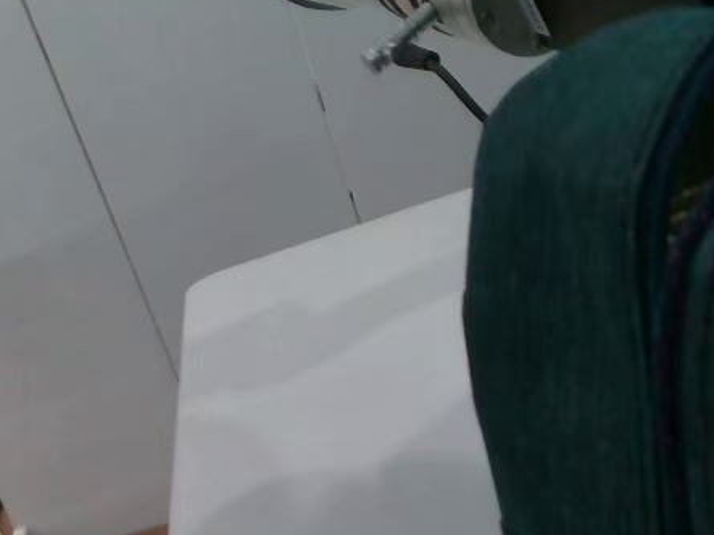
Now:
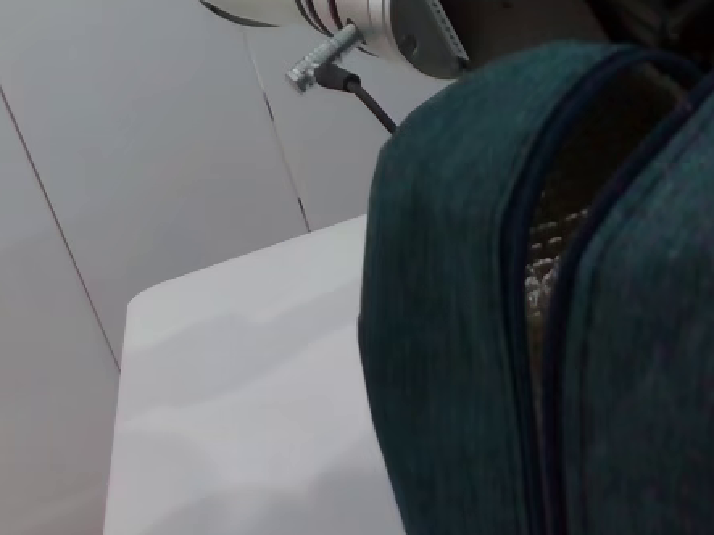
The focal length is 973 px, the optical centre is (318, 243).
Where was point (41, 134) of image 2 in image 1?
[95, 126]
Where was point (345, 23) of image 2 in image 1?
[421, 2]
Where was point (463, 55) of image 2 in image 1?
[544, 32]
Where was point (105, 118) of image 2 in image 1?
[158, 110]
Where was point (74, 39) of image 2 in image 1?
[129, 31]
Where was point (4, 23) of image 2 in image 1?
[60, 15]
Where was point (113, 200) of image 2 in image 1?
[166, 191]
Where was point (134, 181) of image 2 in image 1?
[186, 172]
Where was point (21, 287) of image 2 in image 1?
[75, 277]
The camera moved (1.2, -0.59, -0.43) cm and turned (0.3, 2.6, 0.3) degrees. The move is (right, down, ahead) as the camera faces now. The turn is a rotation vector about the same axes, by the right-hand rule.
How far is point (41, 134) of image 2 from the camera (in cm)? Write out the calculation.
Same point in image 1: (95, 126)
Lens distortion: small
Corrected for the turn = (95, 126) rotated by (-0.3, -2.6, -0.3) degrees = (48, 131)
Disparity in x = 48 - 41 = 7 px, too small to triangulate
Depth ≈ 156.6 cm
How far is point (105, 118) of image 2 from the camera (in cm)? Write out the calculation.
Same point in image 1: (158, 110)
Lens distortion: small
Corrected for the turn = (158, 110) rotated by (-0.3, -2.6, -0.3) degrees = (112, 115)
Disparity in x = 112 - 105 = 7 px, too small to triangulate
Depth ≈ 155.2 cm
